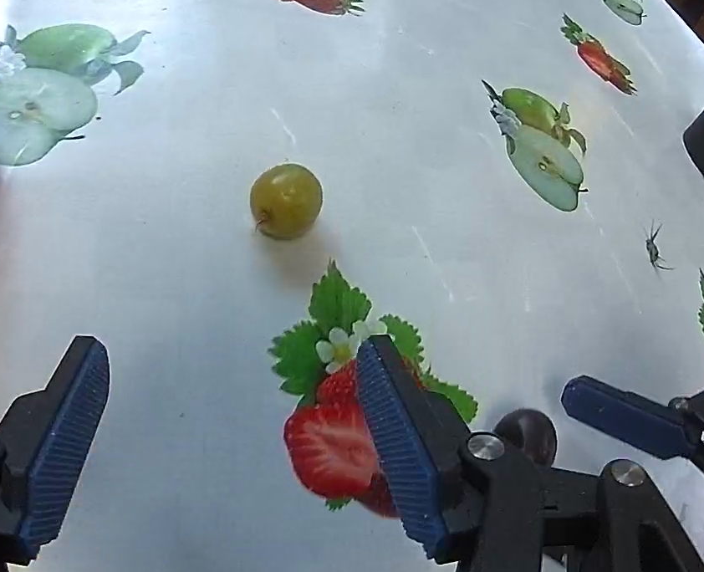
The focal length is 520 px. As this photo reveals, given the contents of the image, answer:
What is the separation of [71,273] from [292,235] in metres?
0.081

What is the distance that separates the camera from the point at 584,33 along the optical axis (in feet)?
1.280

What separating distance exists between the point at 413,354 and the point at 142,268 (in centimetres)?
10.4

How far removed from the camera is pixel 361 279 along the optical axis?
0.651 feet

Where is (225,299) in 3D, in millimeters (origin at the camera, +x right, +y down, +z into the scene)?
(-44, 5, 175)

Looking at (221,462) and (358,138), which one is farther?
(358,138)

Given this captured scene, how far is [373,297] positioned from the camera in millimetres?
197

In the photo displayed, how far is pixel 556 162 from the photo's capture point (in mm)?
279

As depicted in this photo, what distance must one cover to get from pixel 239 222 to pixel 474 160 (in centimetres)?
12.9

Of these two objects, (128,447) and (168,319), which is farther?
(168,319)

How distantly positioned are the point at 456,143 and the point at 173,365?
17.5 centimetres

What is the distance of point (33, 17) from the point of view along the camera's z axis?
0.649ft

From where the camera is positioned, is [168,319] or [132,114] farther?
[132,114]

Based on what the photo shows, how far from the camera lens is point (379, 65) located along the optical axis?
26.0 cm

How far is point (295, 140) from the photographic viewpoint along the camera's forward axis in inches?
8.54

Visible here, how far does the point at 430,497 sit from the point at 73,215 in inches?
6.11

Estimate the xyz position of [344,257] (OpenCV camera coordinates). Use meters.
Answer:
(-0.003, -0.011, 0.200)

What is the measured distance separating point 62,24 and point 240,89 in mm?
101

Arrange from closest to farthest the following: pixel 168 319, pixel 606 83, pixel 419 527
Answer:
pixel 419 527 < pixel 168 319 < pixel 606 83

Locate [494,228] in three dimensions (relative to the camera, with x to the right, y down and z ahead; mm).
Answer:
(68, -25, 236)

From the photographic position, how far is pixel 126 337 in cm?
15.7

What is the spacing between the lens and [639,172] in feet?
1.030

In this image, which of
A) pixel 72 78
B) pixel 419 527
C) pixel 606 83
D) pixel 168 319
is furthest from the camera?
pixel 606 83
